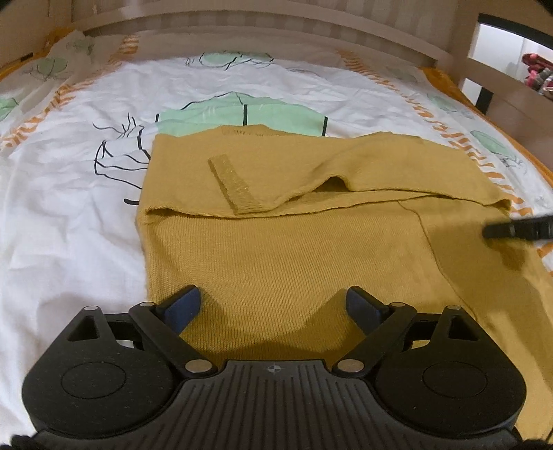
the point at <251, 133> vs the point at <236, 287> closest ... point at <236, 287>
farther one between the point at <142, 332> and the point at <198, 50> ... point at <198, 50>
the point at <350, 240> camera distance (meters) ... 0.168
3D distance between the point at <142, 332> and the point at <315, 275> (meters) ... 0.100
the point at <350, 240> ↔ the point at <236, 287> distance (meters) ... 0.083
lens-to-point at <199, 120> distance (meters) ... 0.294
